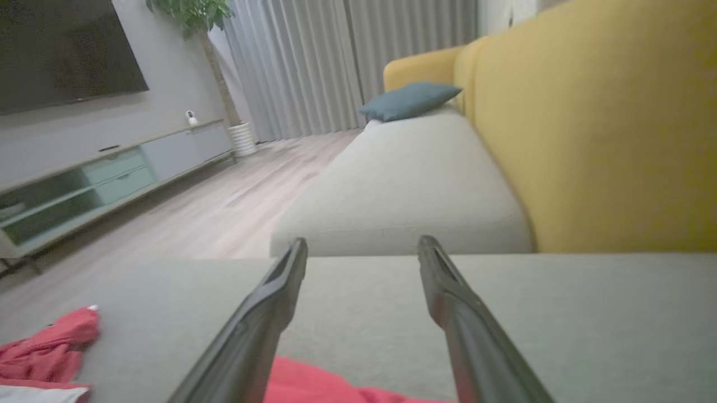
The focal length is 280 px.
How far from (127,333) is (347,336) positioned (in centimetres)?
29.6

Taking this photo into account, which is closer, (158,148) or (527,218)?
(527,218)

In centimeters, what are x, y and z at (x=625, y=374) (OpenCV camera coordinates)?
(19.6, 11.1, 19.3)

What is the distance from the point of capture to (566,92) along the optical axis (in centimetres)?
38.1

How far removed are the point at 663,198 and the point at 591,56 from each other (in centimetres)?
21.3

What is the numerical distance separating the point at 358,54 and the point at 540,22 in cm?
320.9

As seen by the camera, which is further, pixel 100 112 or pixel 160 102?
pixel 160 102

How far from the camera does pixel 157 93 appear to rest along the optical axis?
2.537 meters

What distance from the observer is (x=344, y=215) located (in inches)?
23.49

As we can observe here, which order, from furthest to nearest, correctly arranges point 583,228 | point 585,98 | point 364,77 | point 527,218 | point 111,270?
point 364,77, point 111,270, point 527,218, point 583,228, point 585,98

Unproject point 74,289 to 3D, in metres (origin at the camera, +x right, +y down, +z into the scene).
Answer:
(-1.367, 0.317, 1.266)

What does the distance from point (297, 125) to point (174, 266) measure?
366.2 cm

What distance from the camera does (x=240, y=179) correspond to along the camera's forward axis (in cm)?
243.7

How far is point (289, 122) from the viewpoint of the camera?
3.828 metres

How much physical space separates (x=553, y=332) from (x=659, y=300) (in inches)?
4.59

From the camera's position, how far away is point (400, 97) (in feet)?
5.254

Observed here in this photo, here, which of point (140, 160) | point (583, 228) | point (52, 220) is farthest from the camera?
point (140, 160)

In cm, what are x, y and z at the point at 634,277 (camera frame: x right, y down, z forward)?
(29.3, 5.7, 28.1)

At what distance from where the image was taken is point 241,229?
1483 mm

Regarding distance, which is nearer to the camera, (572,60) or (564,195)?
(572,60)

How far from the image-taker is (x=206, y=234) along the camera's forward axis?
151.9 cm

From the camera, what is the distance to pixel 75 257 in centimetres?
161.5

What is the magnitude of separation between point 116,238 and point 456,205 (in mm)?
2136
